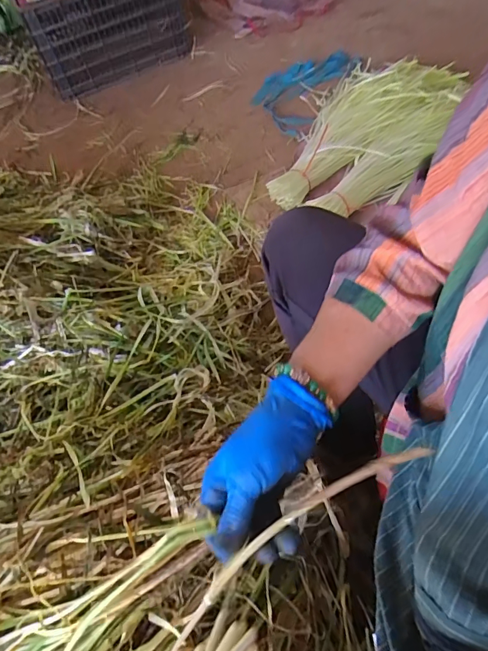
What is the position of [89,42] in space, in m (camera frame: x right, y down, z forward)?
(-0.481, -0.883, 1.327)

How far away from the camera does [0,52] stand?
4.847ft

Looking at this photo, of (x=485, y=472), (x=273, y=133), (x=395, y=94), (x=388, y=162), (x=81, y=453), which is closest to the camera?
(x=485, y=472)

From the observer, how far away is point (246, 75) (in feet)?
4.67

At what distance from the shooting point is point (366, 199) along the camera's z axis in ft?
3.27

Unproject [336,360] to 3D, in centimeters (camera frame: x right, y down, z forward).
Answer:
(7.6, 2.9, 34.9)

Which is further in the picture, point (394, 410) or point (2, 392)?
point (2, 392)

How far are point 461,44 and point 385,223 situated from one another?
4.476 feet

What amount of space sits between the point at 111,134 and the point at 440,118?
924 millimetres

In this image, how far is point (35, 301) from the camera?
2.774 feet

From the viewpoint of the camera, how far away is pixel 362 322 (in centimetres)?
35.7

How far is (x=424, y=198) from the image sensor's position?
0.32 m

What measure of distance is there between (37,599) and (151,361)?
41.6cm

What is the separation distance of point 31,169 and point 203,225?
59.6cm

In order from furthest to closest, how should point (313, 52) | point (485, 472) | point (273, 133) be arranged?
1. point (313, 52)
2. point (273, 133)
3. point (485, 472)

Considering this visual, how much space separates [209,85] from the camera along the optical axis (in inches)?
53.78

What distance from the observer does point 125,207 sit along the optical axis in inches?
41.30

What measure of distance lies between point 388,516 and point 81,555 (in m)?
0.31

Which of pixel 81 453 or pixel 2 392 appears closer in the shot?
pixel 81 453

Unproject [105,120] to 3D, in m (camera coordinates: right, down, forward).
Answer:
(-0.433, -0.642, 1.330)

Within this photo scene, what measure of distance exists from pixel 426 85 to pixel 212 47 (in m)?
0.82

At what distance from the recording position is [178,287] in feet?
3.07

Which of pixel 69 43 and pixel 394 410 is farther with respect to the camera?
pixel 69 43
